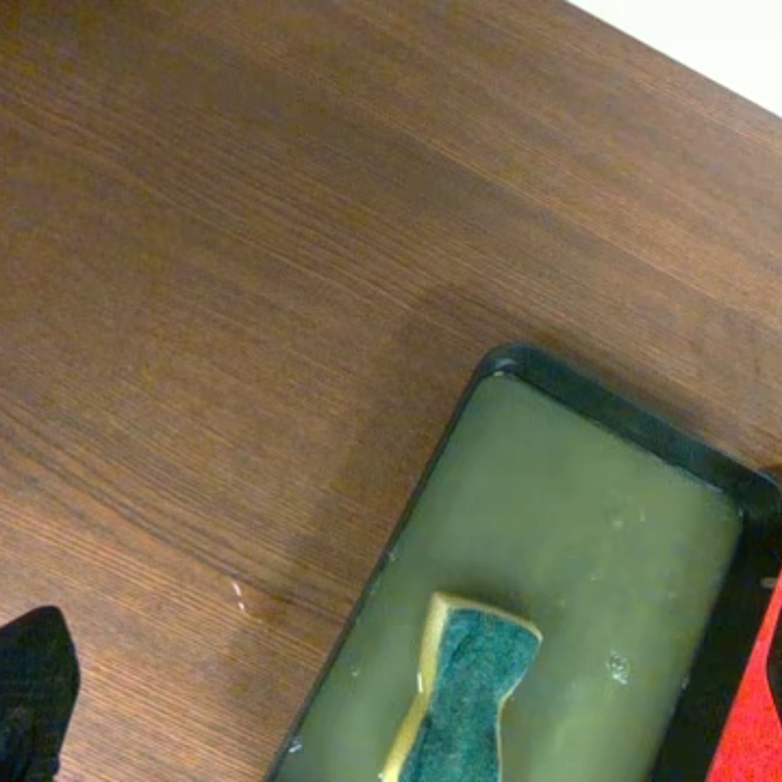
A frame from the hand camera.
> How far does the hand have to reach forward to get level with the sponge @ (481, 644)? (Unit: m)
about 0.182 meters
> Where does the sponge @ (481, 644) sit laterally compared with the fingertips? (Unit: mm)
26 millimeters to the right
